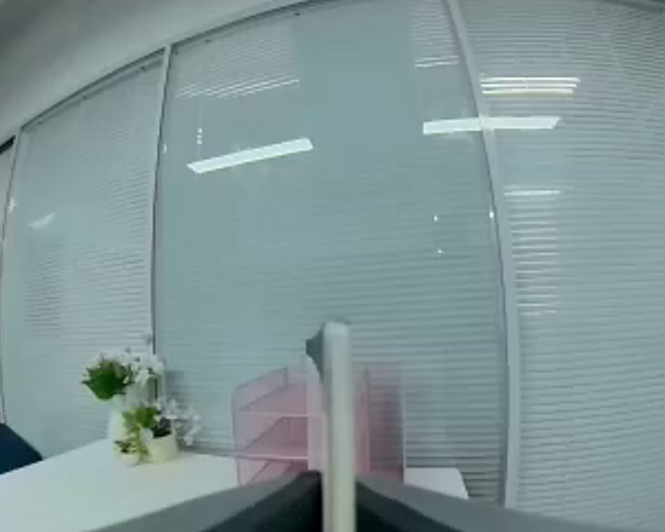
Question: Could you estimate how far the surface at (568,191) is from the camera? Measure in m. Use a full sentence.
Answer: From the viewpoint of this photo, the surface at (568,191) is 0.874 metres away.

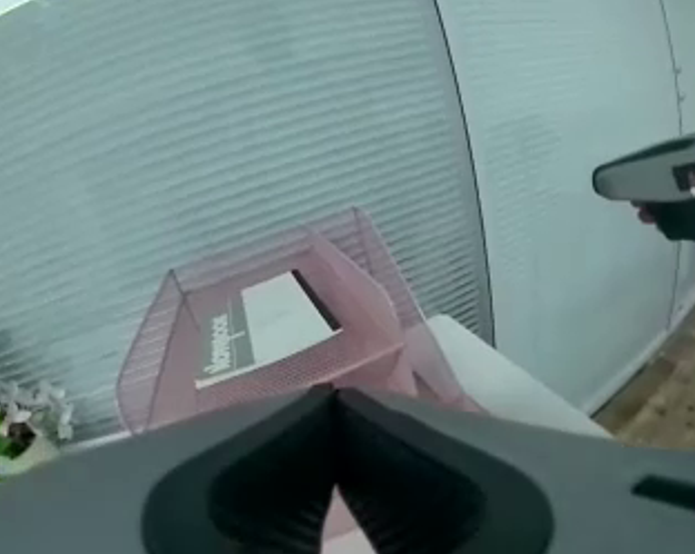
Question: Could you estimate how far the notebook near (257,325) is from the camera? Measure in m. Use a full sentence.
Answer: From the viewpoint of this photo, the notebook near (257,325) is 0.365 metres away.

